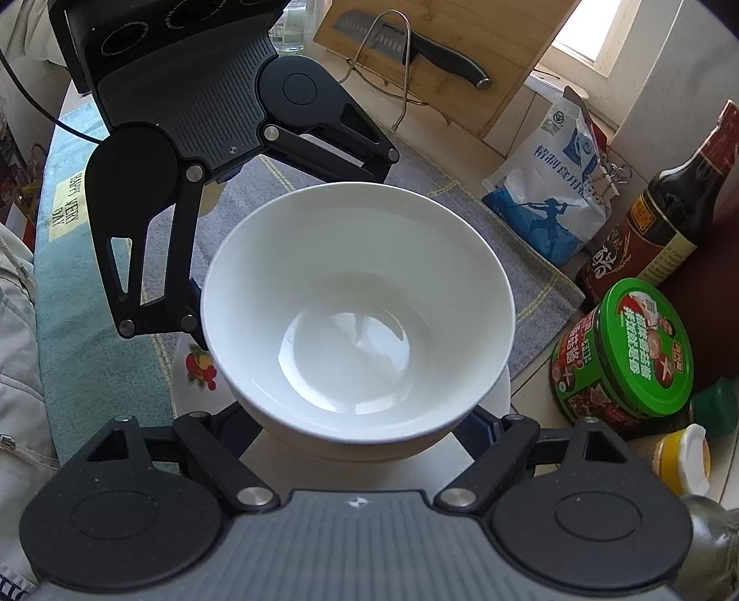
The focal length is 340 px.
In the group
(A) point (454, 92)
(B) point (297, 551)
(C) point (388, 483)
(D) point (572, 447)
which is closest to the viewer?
(B) point (297, 551)

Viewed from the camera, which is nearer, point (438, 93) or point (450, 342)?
point (450, 342)

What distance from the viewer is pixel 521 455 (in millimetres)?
76

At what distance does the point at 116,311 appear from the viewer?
11.6cm

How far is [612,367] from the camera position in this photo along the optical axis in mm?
167

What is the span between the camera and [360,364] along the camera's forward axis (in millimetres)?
135

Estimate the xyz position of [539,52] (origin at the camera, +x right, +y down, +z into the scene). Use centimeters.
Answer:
(17.8, -26.4, 22.8)

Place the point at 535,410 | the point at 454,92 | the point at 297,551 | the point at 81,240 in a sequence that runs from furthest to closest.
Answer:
the point at 454,92, the point at 81,240, the point at 535,410, the point at 297,551

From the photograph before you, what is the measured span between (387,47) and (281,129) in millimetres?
331

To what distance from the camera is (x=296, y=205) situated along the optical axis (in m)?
0.129

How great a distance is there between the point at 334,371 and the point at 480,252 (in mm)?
72

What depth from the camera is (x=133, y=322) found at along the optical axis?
12.1 centimetres

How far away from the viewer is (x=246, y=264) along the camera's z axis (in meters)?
0.121

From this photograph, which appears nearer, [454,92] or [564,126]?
[564,126]

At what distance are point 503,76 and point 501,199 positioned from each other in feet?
0.439

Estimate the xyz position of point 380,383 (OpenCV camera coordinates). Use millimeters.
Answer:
(8, 26, 131)

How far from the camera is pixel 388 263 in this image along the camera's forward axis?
143 mm

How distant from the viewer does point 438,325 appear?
13.3cm

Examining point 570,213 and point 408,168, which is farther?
point 408,168

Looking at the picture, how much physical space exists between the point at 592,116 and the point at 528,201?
0.229 m

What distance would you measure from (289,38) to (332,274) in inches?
24.98

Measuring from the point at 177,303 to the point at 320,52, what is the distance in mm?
619

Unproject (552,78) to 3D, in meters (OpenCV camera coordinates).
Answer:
(0.254, -0.314, 0.316)
